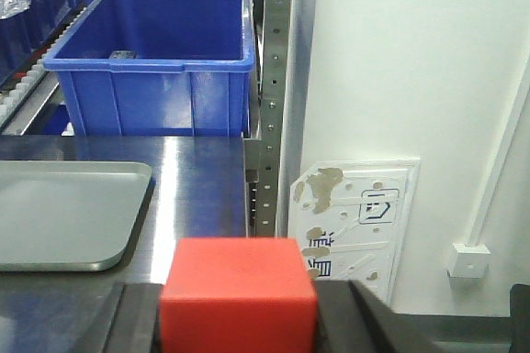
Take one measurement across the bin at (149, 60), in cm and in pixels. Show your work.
Actual size: about 34.1 cm
Endpoints: (43, 60), (253, 60)
Size in the image = 253 - 43 = 210 px
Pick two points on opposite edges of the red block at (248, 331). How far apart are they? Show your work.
Actual size: about 3.0 cm
Endpoints: (161, 331), (313, 331)
Size in the image = 313 - 161 = 152 px
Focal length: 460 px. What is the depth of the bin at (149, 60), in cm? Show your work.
Depth = focal length * actual size / size in the image = 460 * 34.1 / 210 = 74.7 cm
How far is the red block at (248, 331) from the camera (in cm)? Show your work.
Depth = focal length * actual size / size in the image = 460 * 3.0 / 152 = 9.1 cm
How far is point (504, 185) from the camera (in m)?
1.124
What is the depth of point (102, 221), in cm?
57.9
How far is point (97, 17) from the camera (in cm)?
98.3
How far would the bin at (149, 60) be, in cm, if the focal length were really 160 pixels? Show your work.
Depth = focal length * actual size / size in the image = 160 * 34.1 / 210 = 26.0 cm
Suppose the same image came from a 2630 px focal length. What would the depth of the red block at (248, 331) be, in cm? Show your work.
Depth = focal length * actual size / size in the image = 2630 * 3.0 / 152 = 51.9 cm
